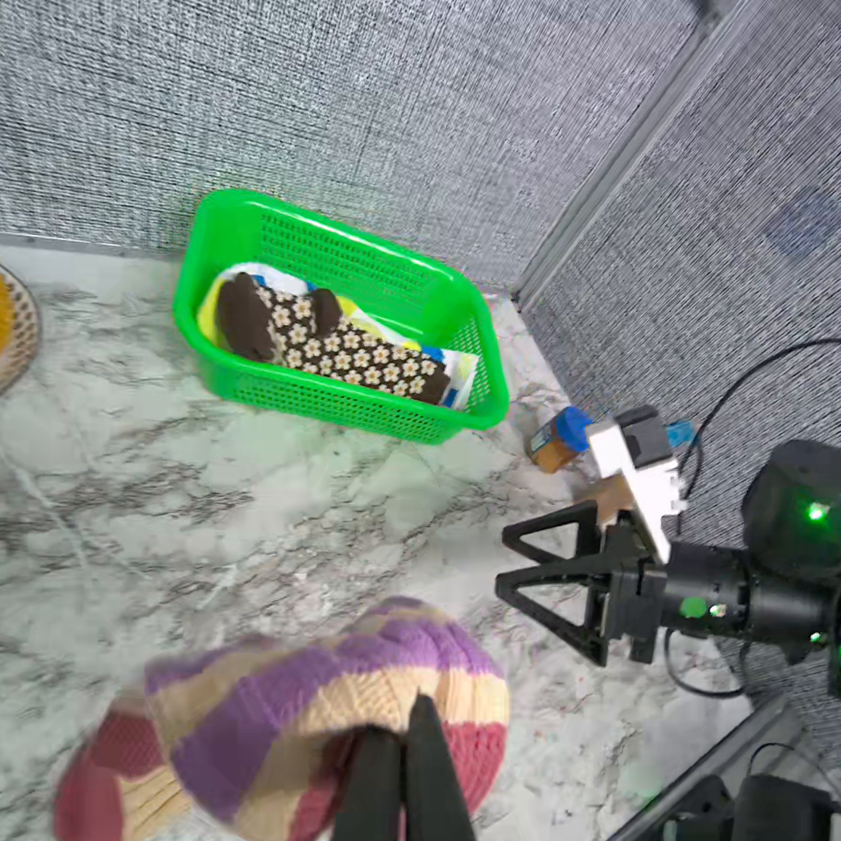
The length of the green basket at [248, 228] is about 15 in.
